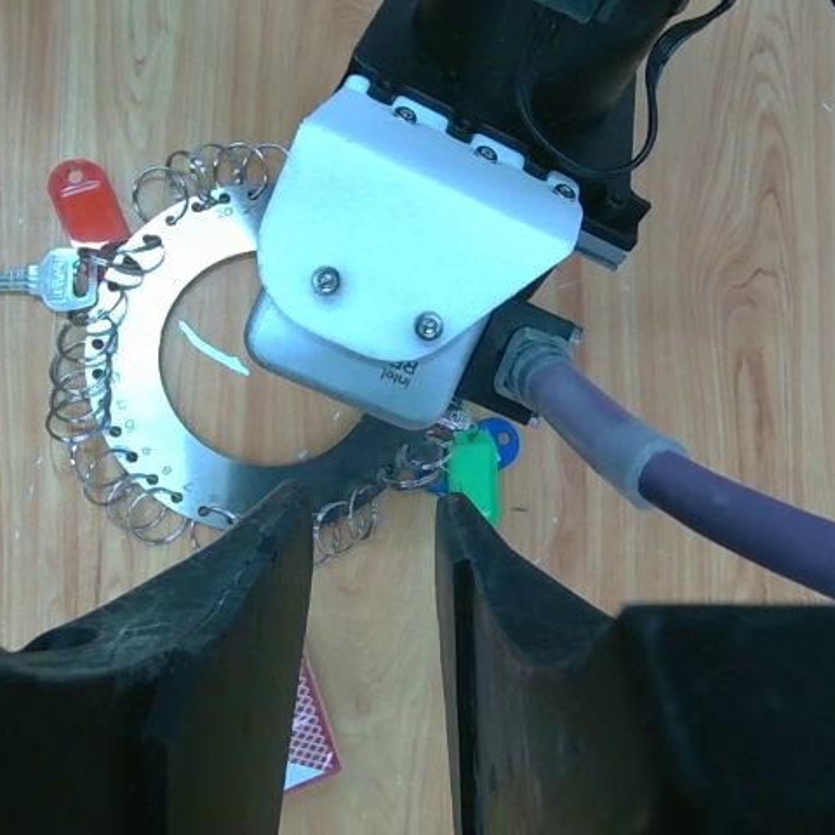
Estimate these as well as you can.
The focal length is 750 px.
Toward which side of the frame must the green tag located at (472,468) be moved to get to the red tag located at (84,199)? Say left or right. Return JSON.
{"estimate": "left"}
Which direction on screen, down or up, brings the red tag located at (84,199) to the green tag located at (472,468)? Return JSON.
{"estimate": "down"}
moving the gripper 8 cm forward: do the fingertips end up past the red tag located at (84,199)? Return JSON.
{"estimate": false}
